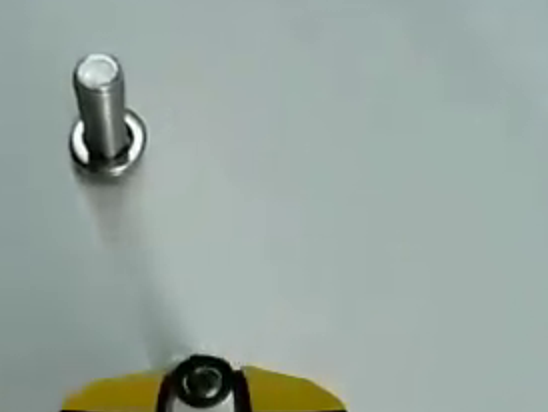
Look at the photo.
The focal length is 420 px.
Input: Depth reading at point (71,341)?
1: 15.8 cm 2: 26.6 cm 3: 9.3 cm 4: 5.5 cm
Output: 1
Input: Depth reading at point (117,277)?
1: 74.5 cm 2: 36.0 cm 3: 17.4 cm 4: 8.4 cm
Output: 3
Input: Depth reading at point (463,91)?
1: 52.8 cm 2: 28.8 cm
Output: 2
Input: Depth reading at point (169,137)?
1: 10.6 cm 2: 20.5 cm
Output: 2
Input: Depth reading at point (485,99)?
1: 29.3 cm 2: 18.3 cm
Output: 1
Input: Depth reading at point (361,121)?
1: 24.5 cm 2: 15.4 cm
Output: 1
Input: Between point (361,121) and point (181,263), what's the distance?
1: 9.5 cm 2: 13.4 cm
Output: 2
